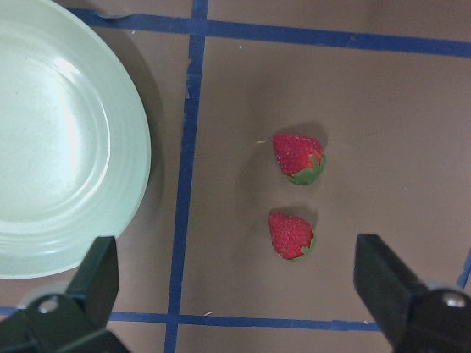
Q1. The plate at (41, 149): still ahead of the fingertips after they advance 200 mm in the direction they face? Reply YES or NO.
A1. NO

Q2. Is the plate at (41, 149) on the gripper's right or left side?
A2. left

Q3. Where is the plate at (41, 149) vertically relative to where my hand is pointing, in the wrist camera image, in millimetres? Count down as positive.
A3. -16

